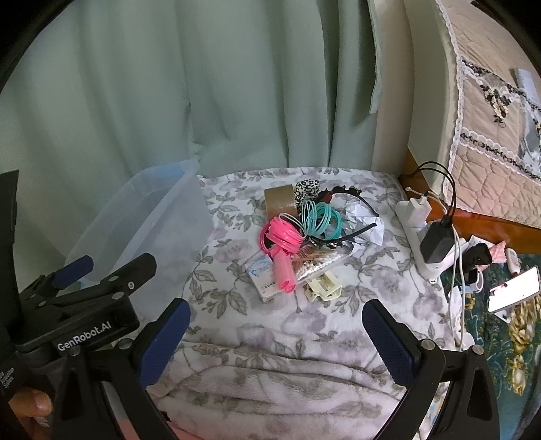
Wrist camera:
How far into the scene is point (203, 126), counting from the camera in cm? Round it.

50 cm

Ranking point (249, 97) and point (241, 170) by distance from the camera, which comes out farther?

point (241, 170)

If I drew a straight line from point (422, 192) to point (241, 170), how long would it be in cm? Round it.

49 cm

